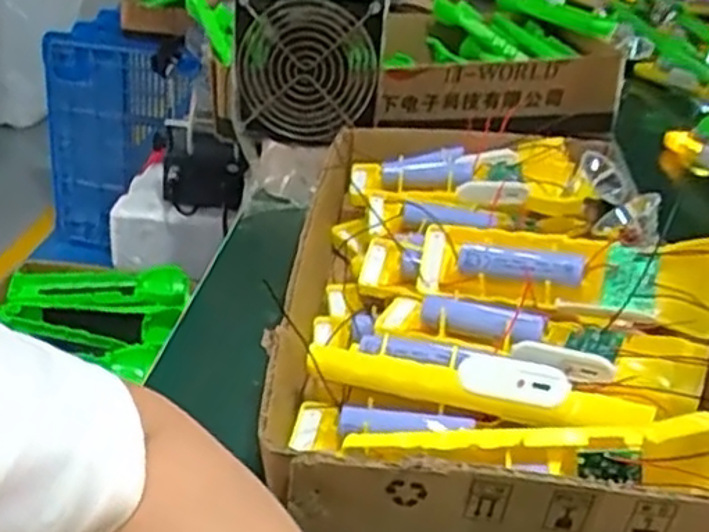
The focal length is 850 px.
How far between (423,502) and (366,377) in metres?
0.082

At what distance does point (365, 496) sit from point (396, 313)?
0.160 meters

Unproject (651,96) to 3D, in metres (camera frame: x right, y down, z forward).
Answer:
(0.382, -0.219, 1.184)

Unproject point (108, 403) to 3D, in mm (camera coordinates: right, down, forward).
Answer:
(-86, 48, 291)

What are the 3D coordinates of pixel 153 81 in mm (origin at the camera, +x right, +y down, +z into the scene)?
(-456, -419, 1914)

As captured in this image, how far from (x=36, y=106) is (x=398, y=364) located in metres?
2.584

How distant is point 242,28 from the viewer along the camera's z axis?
0.713 m

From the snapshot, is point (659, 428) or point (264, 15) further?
point (264, 15)

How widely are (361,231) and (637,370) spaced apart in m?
0.226

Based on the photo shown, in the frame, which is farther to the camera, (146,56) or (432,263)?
(146,56)

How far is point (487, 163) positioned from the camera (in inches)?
26.03

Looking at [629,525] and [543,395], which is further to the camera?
[543,395]

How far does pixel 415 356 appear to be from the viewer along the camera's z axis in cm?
43.5

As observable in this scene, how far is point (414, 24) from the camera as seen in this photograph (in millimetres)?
1051

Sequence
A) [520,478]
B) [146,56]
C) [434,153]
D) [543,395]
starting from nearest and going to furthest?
[520,478]
[543,395]
[434,153]
[146,56]

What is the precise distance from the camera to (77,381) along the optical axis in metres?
0.290

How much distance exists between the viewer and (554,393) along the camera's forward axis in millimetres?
402

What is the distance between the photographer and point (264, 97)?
28.39 inches

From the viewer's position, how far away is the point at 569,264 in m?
0.477

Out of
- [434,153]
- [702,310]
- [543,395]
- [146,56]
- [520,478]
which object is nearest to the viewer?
[520,478]

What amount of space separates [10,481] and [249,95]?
20.42 inches

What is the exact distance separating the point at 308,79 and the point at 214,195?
0.413m

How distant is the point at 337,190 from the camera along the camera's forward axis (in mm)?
677
